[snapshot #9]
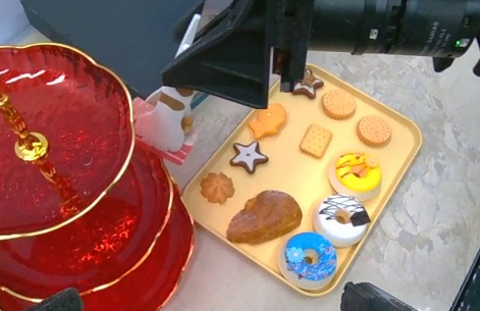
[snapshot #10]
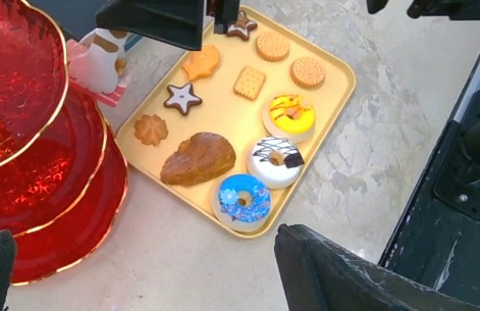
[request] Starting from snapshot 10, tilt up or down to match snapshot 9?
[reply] up
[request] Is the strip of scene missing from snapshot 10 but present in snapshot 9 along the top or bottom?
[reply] top
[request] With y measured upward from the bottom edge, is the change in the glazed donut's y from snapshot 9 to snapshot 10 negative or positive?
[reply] positive
